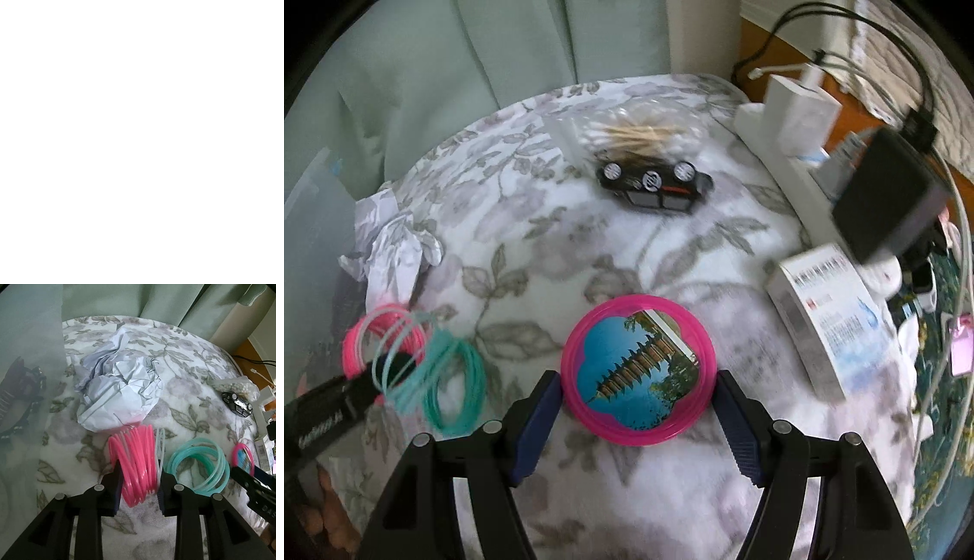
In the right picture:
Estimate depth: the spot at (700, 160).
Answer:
175 millimeters
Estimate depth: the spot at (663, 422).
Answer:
103 millimeters
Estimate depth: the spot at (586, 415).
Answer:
107 millimeters
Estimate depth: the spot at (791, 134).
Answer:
114 millimeters
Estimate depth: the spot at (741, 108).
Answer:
161 millimeters
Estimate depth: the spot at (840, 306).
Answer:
94 millimeters
